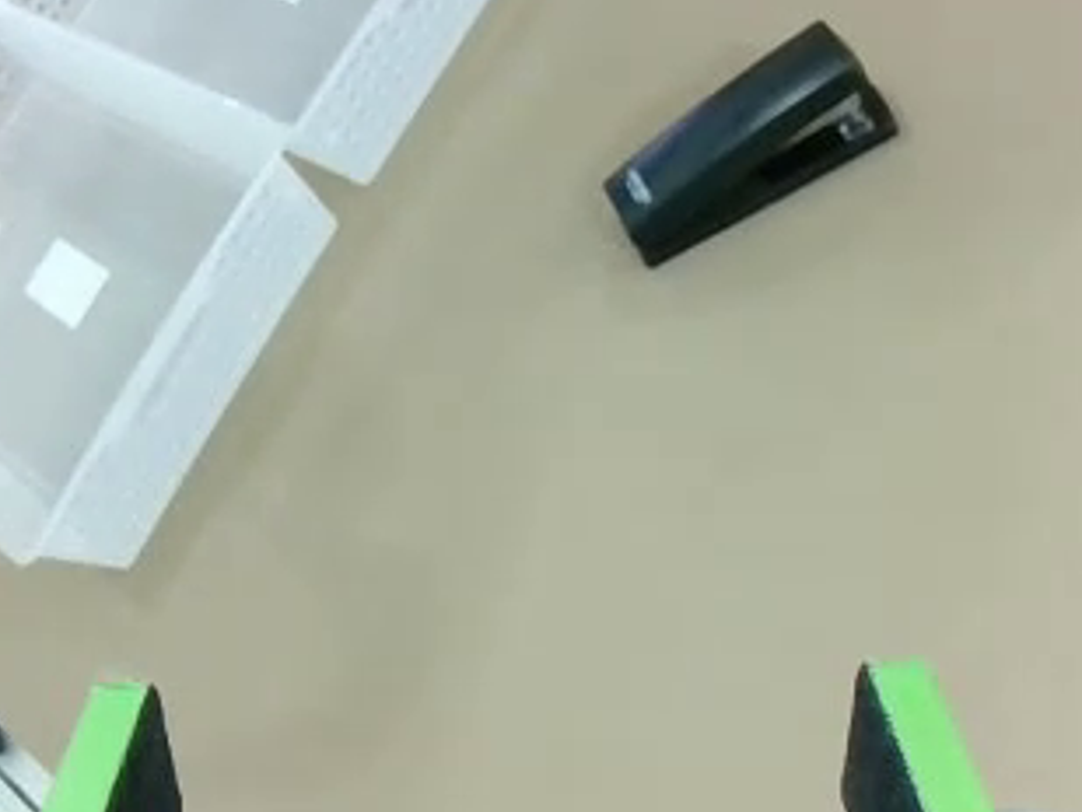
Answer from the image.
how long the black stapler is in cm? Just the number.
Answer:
11
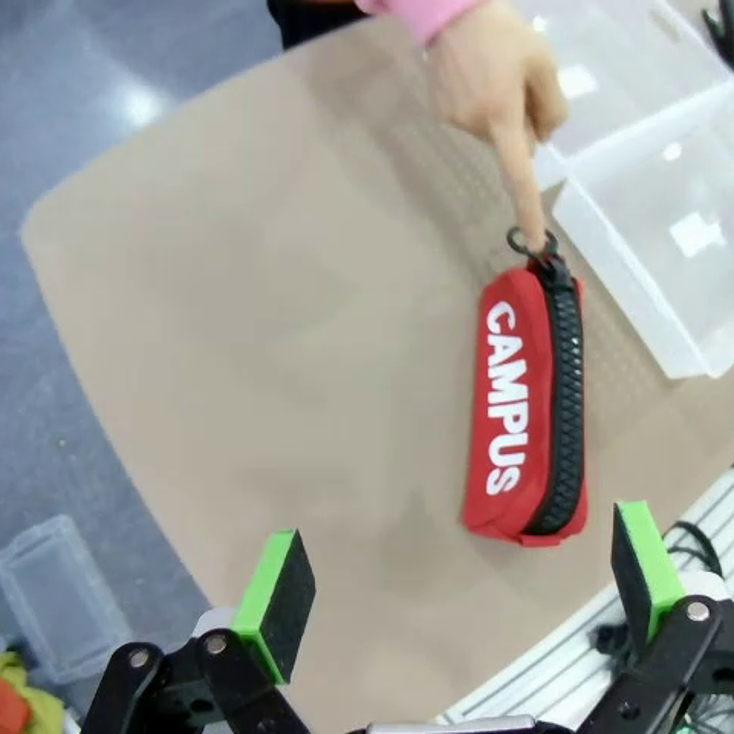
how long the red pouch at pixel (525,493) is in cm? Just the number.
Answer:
20
